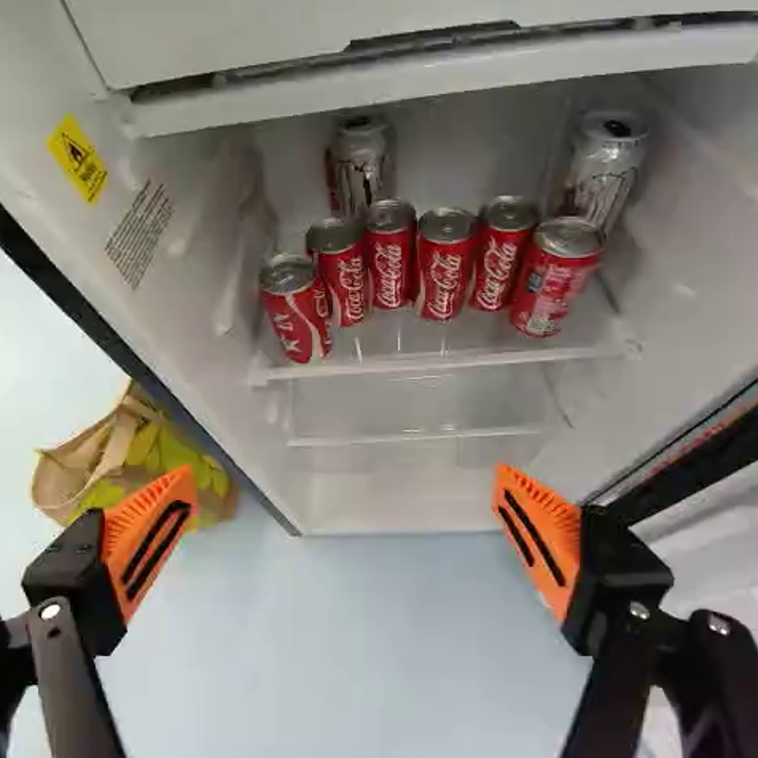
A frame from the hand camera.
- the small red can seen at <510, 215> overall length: 0.109 metres
